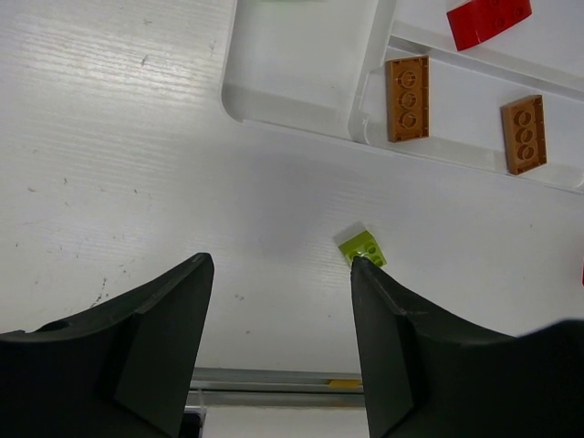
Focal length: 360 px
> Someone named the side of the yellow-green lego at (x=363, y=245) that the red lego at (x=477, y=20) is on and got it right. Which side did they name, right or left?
right
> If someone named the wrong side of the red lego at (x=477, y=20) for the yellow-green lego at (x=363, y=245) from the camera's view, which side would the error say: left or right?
right
